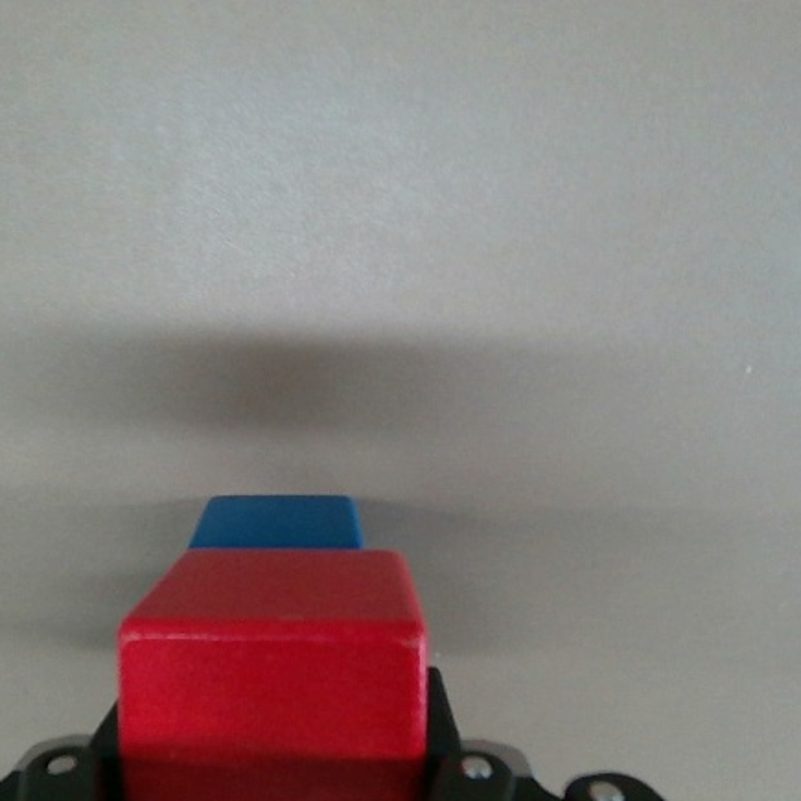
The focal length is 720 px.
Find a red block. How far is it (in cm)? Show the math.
Location: (271, 698)
Endpoints: (120, 716), (426, 716)
Apparent size = 426 - 120 = 306 px
True size: about 5.0 cm
Depth = focal length * true size / apparent size = 720 * 5.0 / 306 = 11.8 cm
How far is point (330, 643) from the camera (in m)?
0.115
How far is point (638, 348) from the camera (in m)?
0.232
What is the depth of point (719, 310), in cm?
23.1
